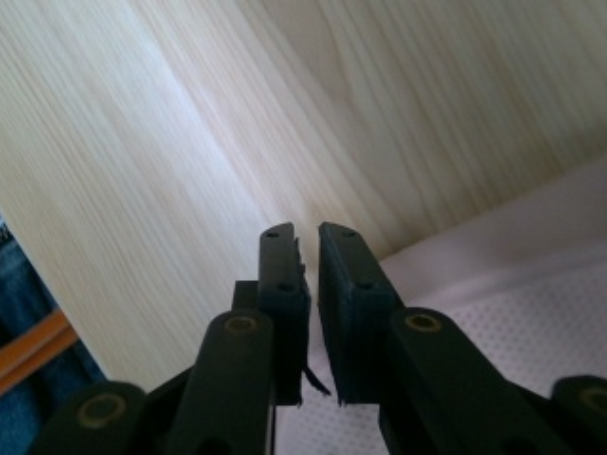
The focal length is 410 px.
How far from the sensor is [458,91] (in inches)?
4.46

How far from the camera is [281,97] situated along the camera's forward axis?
0.393 ft

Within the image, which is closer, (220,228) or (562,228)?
(562,228)

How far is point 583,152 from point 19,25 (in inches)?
6.76

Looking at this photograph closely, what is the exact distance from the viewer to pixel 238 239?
5.05 inches

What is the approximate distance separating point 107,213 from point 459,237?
109 millimetres

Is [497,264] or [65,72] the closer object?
[497,264]

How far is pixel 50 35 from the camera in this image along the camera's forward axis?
0.126 metres

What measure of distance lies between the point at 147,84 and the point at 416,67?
8.0 centimetres

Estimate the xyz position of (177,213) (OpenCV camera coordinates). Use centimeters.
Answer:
(-4.1, -0.5, 13.0)

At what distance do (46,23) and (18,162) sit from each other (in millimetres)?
47

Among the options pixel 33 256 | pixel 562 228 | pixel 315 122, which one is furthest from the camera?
pixel 33 256

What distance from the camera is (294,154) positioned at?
12.2 centimetres

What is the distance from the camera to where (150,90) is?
12.4 centimetres

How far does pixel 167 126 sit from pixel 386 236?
7.4 cm

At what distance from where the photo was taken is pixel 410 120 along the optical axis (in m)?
0.116

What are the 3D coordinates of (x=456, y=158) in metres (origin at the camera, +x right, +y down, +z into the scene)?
(0.042, -0.019, 0.116)

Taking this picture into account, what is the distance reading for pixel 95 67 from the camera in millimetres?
126

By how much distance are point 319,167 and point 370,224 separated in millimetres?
22

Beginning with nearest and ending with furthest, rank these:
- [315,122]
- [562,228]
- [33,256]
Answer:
[562,228]
[315,122]
[33,256]

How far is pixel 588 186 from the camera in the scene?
0.370 ft

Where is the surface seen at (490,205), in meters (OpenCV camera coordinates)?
(0.051, -0.006, 0.117)

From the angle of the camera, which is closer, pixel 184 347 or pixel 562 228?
pixel 562 228
